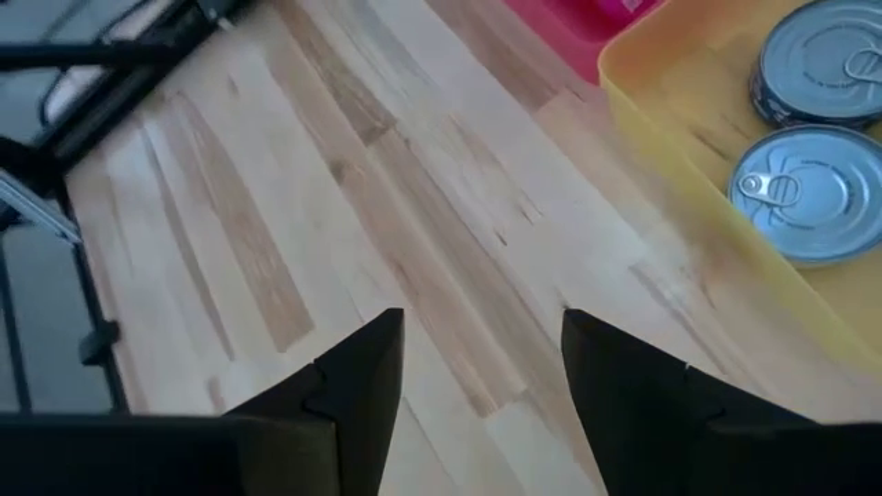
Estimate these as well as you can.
wrist image vertical delta from the tool axis to the tin can at (816, 77): 0.060 m up
sideways alignment to the lid at (806, 178): 0.212 m right
TCP to the tin can at (816, 77) along tool axis: 0.207 m
